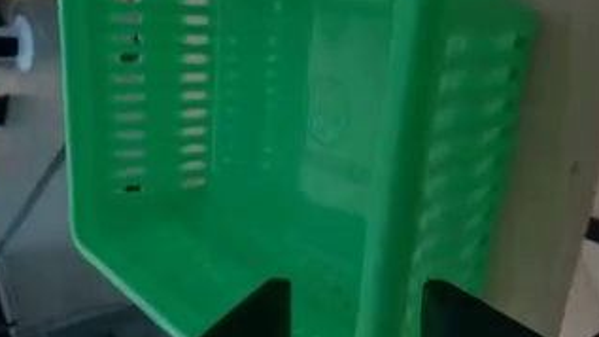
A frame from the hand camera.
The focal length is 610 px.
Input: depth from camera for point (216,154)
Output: 244 millimeters
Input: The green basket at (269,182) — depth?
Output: 228 millimeters
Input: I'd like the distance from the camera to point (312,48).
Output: 203 millimeters
